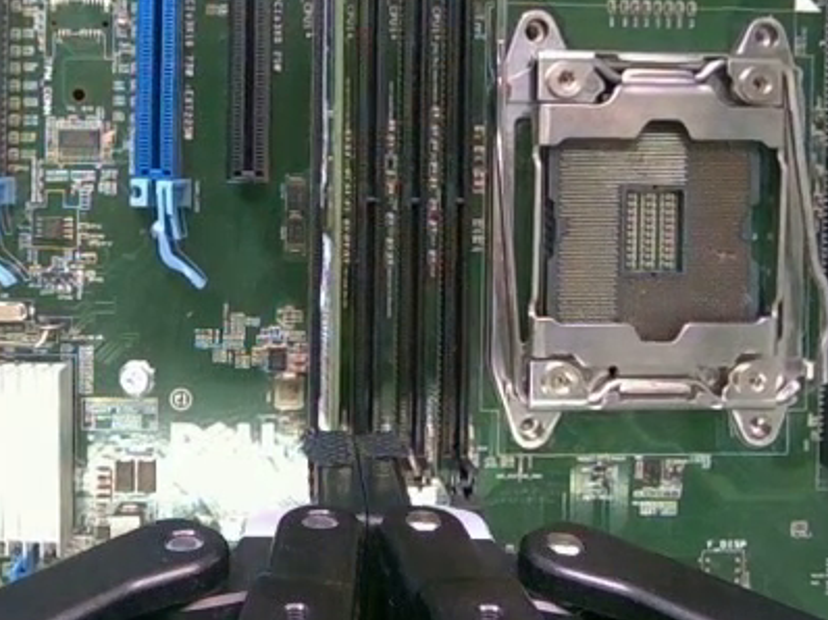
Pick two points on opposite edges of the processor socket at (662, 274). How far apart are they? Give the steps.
Actual span ≈ 8.4 cm
Edge pixels: (662, 55), (662, 408)
Span in the image = 408 - 55 = 353 px
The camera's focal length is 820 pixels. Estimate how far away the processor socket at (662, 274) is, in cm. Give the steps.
Distance = focal length × actual span / span in the image = 820 × 8.4 / 353 = 19.5 cm
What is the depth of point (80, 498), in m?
0.192
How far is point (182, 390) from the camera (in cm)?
19.3
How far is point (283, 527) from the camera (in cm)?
10.5
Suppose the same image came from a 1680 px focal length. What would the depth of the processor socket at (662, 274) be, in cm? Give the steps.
Distance = focal length × actual span / span in the image = 1680 × 8.4 / 353 = 40.0 cm
